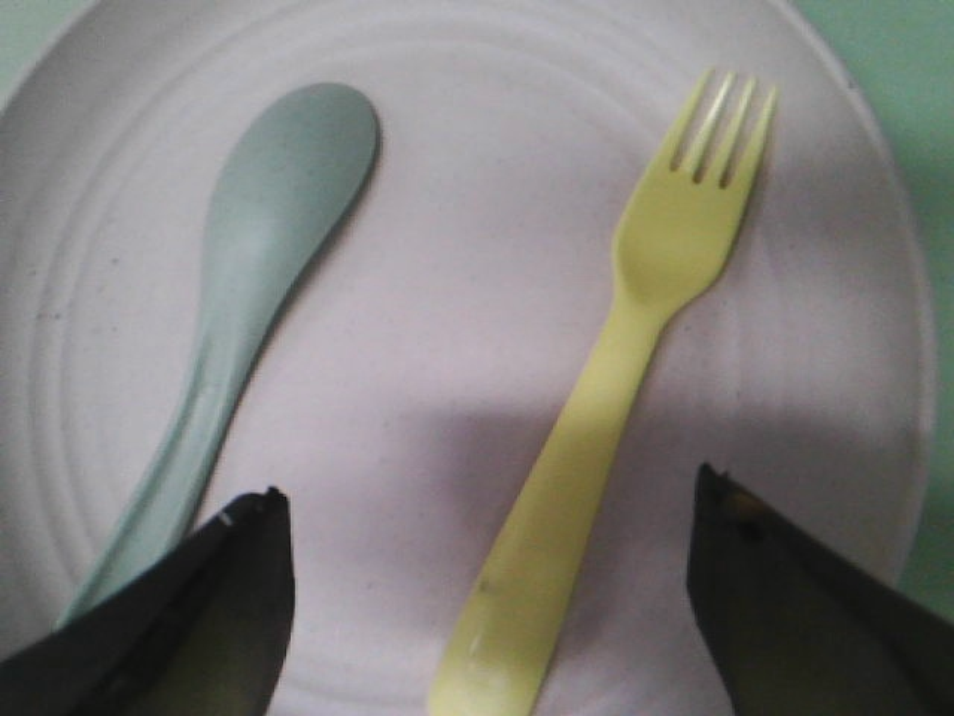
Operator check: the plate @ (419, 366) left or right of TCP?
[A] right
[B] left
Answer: B
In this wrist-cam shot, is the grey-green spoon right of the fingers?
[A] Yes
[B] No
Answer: B
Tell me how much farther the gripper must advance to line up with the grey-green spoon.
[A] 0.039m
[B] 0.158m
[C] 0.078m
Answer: C
